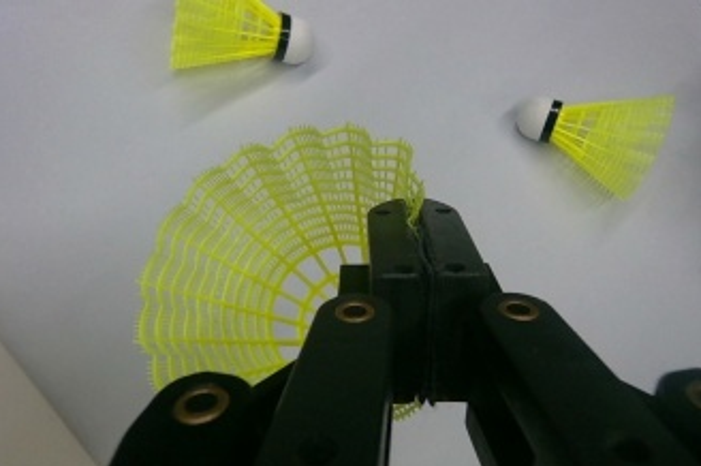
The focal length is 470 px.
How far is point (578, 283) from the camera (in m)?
0.283
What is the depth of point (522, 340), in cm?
7.0
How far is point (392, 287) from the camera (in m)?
0.086
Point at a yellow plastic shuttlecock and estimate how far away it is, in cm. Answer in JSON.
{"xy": [227, 30], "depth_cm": 25.0}
